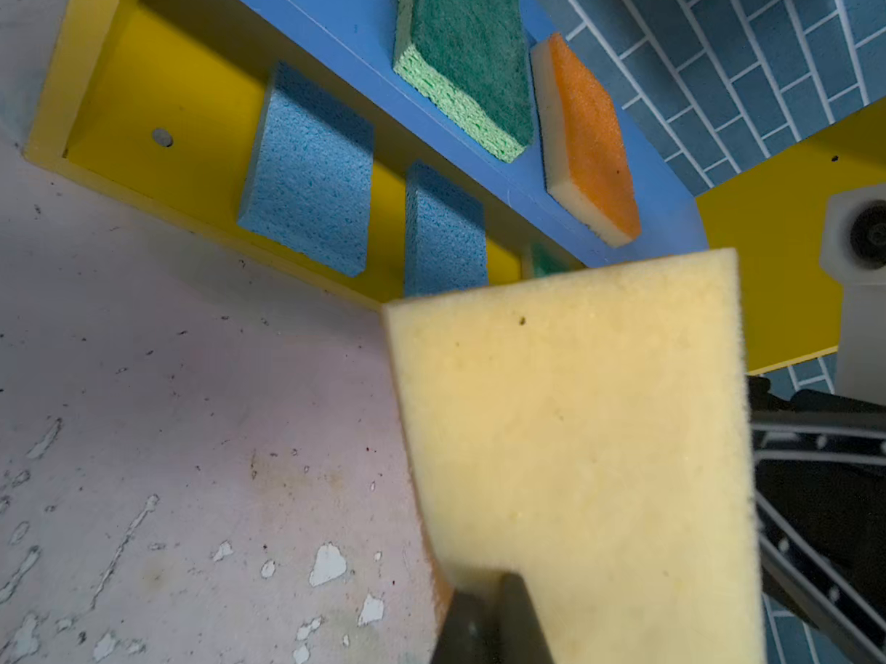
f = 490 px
If the camera image were flipped horizontally, on which side of the orange sponge near <585, 151> would the light blue sponge near <304, 205> appear, right or left?
Answer:
Right.
If a robot that mixes up left and right were told to grab the one on the left in this view, which of the small green sponge near <458, 35> or the light blue sponge near <304, 205> would it grab?
Answer:
The small green sponge.
Treating the picture as a map oriented with north at the top, which is further south: the orange sponge near <585, 151> or the small green sponge near <458, 35>?
Answer:
The orange sponge.
Splitting the photo down the middle, which half would be safe to throw away if the orange sponge near <585, 151> is needed, left or right?
Answer:
Left.
